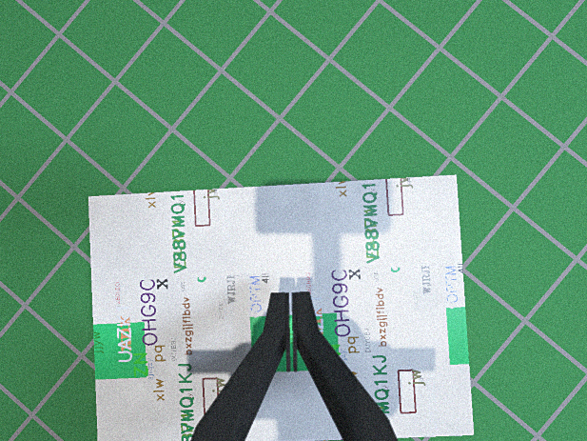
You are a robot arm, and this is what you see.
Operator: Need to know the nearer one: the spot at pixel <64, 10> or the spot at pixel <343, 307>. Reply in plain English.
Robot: Between the spot at pixel <64, 10> and the spot at pixel <343, 307>, the one more in the foreground is the spot at pixel <343, 307>.
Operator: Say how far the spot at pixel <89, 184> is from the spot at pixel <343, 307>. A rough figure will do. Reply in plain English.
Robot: The segment joining the spot at pixel <89, 184> and the spot at pixel <343, 307> has a length of 17 centimetres.
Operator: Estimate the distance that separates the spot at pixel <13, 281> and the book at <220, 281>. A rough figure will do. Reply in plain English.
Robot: The straight-line distance between the spot at pixel <13, 281> and the book at <220, 281> is 13 centimetres.
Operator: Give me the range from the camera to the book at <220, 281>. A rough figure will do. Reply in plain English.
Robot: The distance between the lens and the book at <220, 281> is 16 centimetres.
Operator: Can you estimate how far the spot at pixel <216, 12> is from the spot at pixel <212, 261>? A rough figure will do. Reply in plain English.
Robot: From the spot at pixel <212, 261> to the spot at pixel <216, 12> it is 15 centimetres.
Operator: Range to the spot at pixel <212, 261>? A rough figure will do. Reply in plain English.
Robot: From where the picture was taken, the spot at pixel <212, 261> is about 16 centimetres away.
